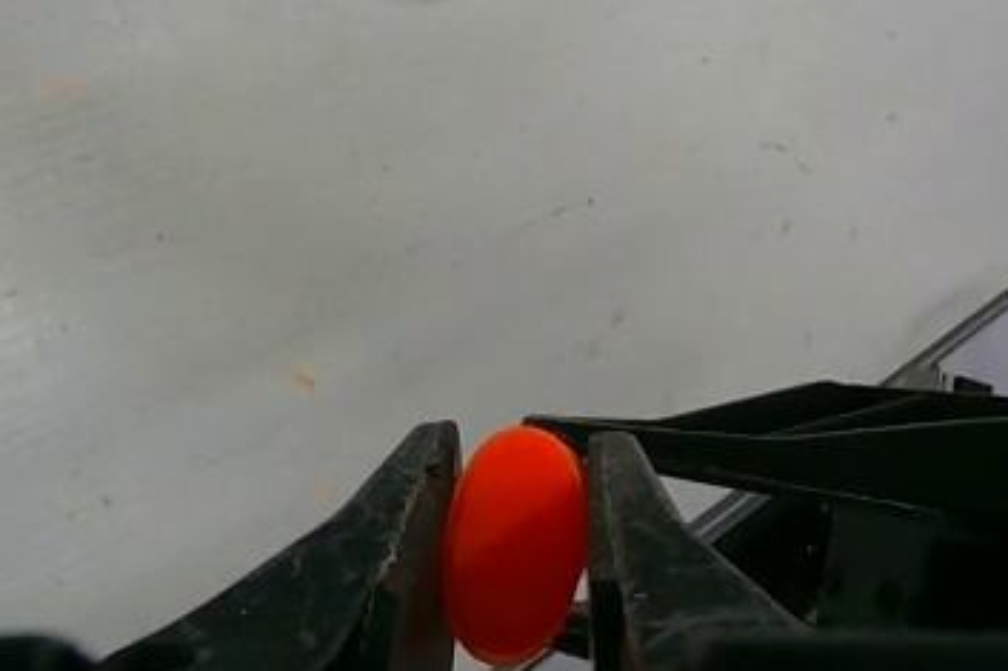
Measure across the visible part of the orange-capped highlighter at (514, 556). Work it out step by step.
Real size ≈ 2.7 cm
Endpoints: (503, 662), (529, 429)
Size in the image = √((529 − 503)² + (662 − 429)²) = 234 px
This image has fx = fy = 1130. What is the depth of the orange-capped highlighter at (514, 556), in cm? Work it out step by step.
Distance = focal length × real size / size in the image = 1130 × 2.7 / 234 = 13.0 cm
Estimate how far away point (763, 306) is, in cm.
47.3
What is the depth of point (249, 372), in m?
0.317
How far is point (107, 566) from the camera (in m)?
0.302
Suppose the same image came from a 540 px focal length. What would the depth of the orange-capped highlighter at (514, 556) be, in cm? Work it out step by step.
Distance = focal length × real size / size in the image = 540 × 2.7 / 234 = 6.2 cm
